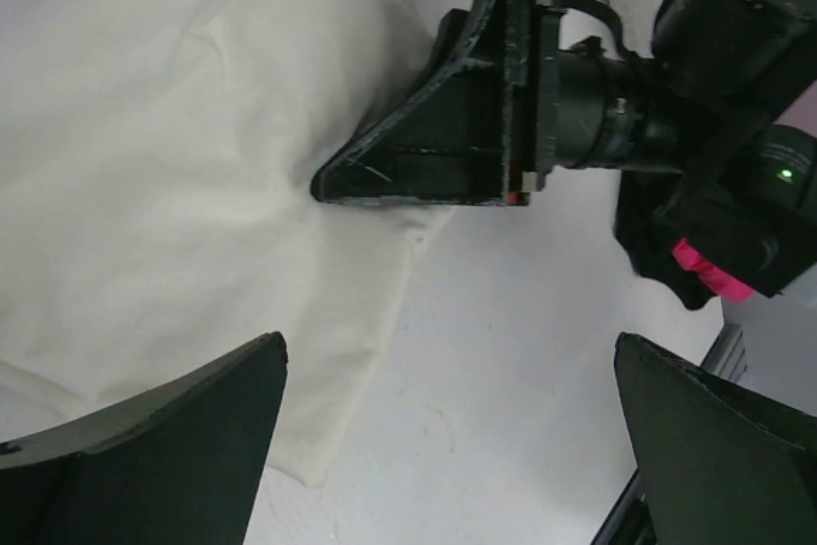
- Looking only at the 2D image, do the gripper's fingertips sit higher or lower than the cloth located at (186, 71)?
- Lower.
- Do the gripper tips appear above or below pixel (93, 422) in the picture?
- Above.
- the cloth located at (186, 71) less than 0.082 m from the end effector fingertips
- No.
